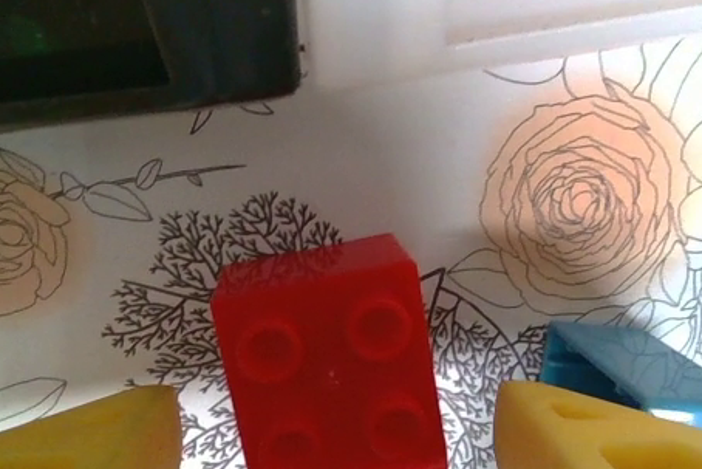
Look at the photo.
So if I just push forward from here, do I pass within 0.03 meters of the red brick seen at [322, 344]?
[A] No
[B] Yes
B
